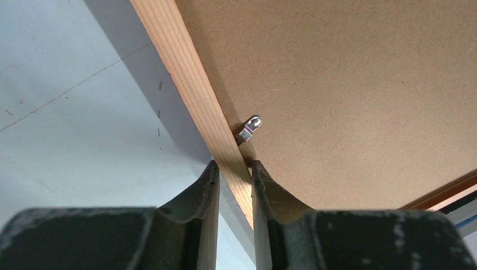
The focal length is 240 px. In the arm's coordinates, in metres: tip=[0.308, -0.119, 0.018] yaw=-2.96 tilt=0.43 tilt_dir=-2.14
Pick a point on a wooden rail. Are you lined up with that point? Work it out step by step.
Wooden rail: pixel (192, 84)
Where the gripper would land: (237, 166)
Gap right in the image ≈ -0.023 m
Gap up in the image ≈ 0.056 m
Image right, in the arm's axes = (cos(yaw), sin(yaw)) = (cos(-2.96), sin(-2.96)) = (-0.984, -0.181)
Image up, in the arm's axes = (-sin(yaw), cos(yaw)) = (0.181, -0.984)
Move = gap right · image right + gap up · image up = -0.023 · (-0.984, -0.181) + 0.056 · (0.181, -0.984) = (0.033, -0.051) m
Target = tip + move = (0.308, -0.119) + (0.033, -0.051) = (0.341, -0.170) m
Length of the move = √(0.033² + (-0.051)²) = 0.061 m
Lined up (within 0.02 m)? 0.061 ≥ 0.02, so no
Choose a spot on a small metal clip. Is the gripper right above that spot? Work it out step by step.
Small metal clip: pixel (251, 126)
Where the gripper would land: (237, 166)
Gap right in the image ≈ 0.009 m
Gap up in the image ≈ 0.026 m
Image right, in the arm's axes = (cos(yaw), sin(yaw)) = (cos(-2.96), sin(-2.96)) = (-0.984, -0.181)
Image up, in the arm's axes = (-sin(yaw), cos(yaw)) = (0.181, -0.984)
Move = gap right · image right + gap up · image up = 0.009 · (-0.984, -0.181) + 0.026 · (0.181, -0.984) = (-0.004, -0.027) m
Target = tip + move = (0.308, -0.119) + (-0.004, -0.027) = (0.304, -0.146) m
Length of the move = √((-0.004)² + (-0.027)²) = 0.027 m
Lined up (within 0.02 m)? 0.027 ≥ 0.02, so no
